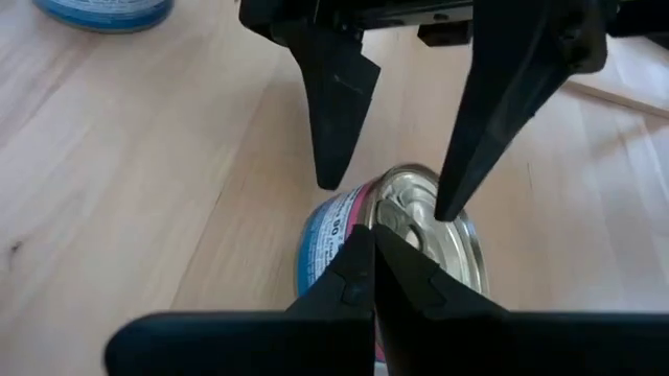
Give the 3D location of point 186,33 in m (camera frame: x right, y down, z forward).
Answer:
(-0.094, -0.099, 0.217)

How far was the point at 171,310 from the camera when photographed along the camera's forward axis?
15.5 centimetres

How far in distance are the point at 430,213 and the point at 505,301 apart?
0.11 meters

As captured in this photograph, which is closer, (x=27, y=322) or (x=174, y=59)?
(x=27, y=322)

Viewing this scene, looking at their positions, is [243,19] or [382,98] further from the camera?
[382,98]

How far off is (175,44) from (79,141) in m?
0.08

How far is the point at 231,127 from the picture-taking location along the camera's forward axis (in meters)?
0.20

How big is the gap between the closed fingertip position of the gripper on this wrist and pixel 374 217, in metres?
0.02

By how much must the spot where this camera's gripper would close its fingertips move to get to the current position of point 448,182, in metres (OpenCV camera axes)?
(0.032, -0.021, 0.015)

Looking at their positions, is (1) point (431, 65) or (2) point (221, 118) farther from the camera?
(1) point (431, 65)

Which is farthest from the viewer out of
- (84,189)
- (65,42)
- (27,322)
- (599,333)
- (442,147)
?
(442,147)

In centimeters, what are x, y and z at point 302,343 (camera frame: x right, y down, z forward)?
(-0.3, 1.6, 3.5)

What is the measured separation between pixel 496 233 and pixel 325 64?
16.1cm

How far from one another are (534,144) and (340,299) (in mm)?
288

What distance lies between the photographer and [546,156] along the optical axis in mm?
286

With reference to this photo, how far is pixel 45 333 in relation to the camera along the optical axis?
0.13 metres

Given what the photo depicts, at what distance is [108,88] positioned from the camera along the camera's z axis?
18.4 cm

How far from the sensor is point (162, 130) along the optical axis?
184 millimetres

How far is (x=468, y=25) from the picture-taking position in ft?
0.46

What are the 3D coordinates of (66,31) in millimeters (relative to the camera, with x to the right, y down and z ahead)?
(-151, -88, 190)

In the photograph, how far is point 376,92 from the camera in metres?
0.25

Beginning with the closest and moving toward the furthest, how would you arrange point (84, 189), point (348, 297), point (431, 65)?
1. point (348, 297)
2. point (84, 189)
3. point (431, 65)

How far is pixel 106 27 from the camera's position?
0.19m

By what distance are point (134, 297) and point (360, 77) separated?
0.483 ft

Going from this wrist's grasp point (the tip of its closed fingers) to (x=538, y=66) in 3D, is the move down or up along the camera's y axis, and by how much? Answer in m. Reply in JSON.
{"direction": "up", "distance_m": 0.057}

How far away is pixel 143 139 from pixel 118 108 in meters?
0.02

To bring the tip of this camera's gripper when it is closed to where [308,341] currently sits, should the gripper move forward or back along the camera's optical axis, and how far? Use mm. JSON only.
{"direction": "back", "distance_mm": 74}
